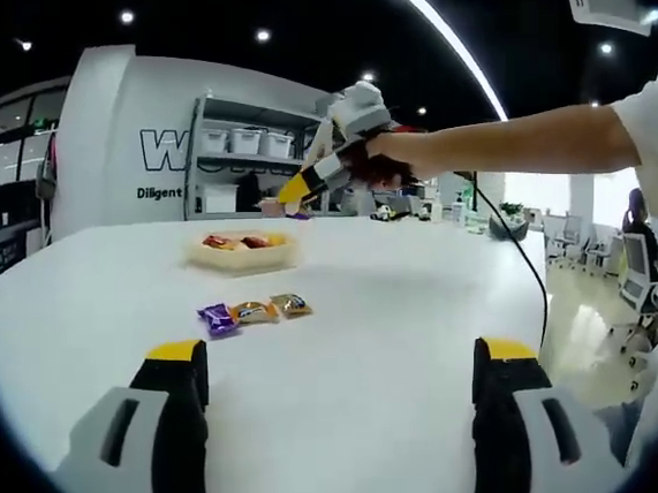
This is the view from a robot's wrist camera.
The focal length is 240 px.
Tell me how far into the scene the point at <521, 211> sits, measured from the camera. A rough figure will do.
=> 2.8 m
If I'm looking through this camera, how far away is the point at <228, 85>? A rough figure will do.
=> 2.4 m
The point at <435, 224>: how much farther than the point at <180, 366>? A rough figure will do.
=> 1.3 m
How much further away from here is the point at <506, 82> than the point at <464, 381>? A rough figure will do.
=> 2.3 m
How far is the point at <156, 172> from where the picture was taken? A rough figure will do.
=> 2.1 m
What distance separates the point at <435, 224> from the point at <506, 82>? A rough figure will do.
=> 3.4 m
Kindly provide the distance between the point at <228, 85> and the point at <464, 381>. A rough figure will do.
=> 3.4 m
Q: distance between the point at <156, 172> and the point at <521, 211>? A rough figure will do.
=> 4.9 m
